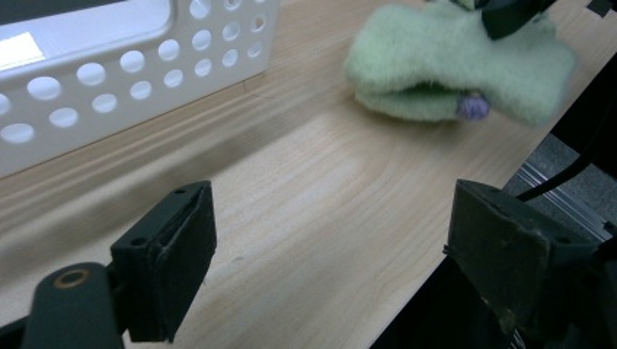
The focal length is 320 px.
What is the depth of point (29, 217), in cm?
11.5
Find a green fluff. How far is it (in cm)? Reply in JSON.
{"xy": [425, 57], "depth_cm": 14.8}
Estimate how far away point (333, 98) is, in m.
0.187
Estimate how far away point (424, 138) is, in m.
0.184
